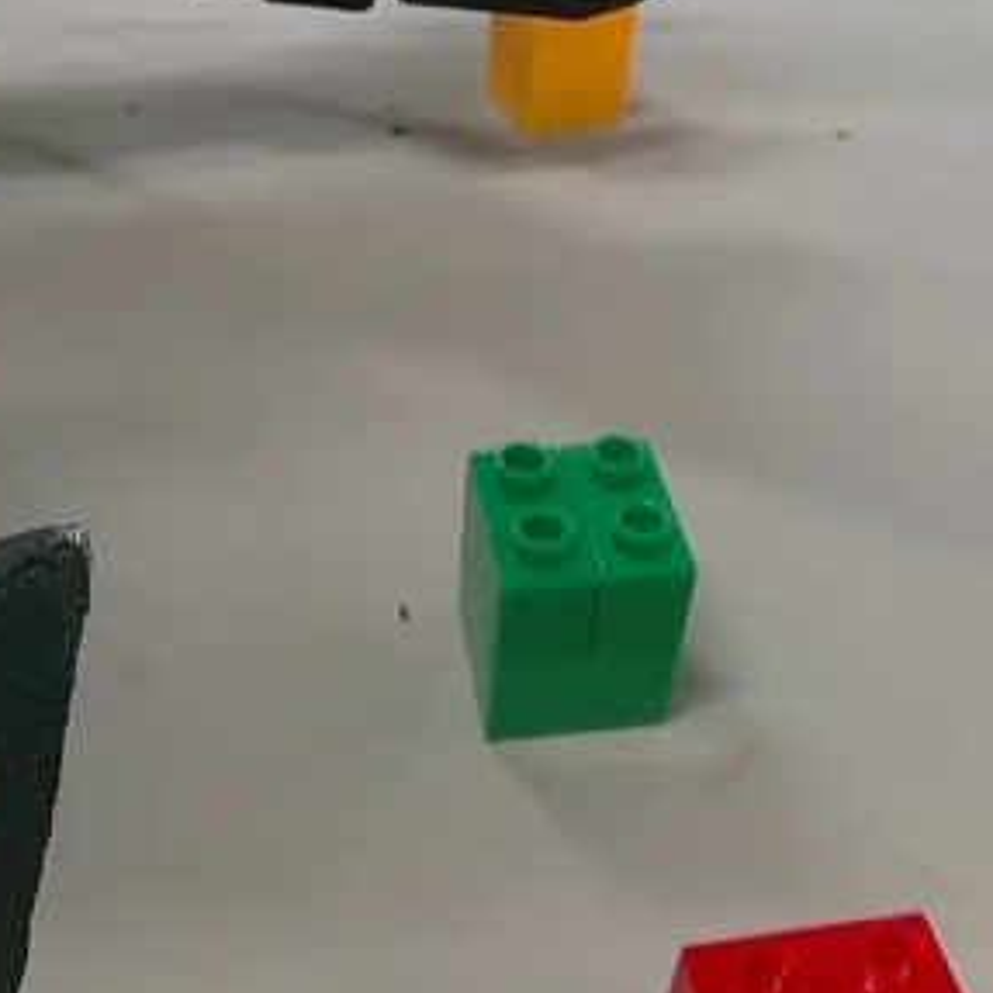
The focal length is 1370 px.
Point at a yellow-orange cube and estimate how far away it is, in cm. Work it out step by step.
Pixel: (562, 74)
Endpoints: (488, 78), (630, 67)
Span in pixels = sqrt((630 - 488)^2 + (78 - 67)^2) = 142 px
Actual span ≈ 3.9 cm
Depth = focal length * actual span / span in pixels = 1370 * 3.9 / 142 = 37.6 cm
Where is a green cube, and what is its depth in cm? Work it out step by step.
Pixel: (576, 579)
Endpoints: (567, 447), (587, 726)
Span in pixels = sqrt((587 - 567)^2 + (726 - 447)^2) = 280 px
Actual span ≈ 4.5 cm
Depth = focal length * actual span / span in pixels = 1370 * 4.5 / 280 = 22.0 cm
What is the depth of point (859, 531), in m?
0.256
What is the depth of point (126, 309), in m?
0.304
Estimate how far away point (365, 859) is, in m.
0.201
